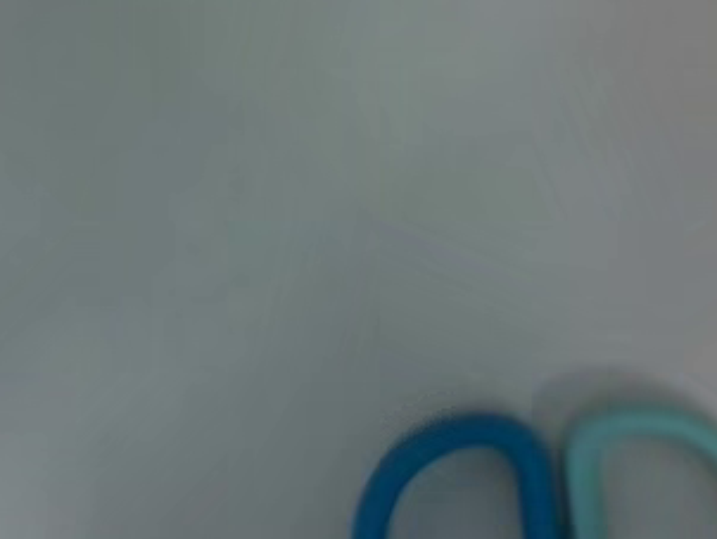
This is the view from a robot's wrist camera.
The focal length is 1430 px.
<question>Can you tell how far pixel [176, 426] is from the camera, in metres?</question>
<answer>0.191</answer>
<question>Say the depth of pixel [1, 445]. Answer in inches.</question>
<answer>7.5</answer>
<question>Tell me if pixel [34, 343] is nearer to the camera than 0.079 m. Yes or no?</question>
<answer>No</answer>
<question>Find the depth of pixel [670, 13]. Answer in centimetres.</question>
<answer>19.3</answer>
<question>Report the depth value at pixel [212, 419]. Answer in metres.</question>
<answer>0.191</answer>
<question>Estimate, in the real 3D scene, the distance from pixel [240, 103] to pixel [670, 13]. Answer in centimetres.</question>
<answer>5.8</answer>
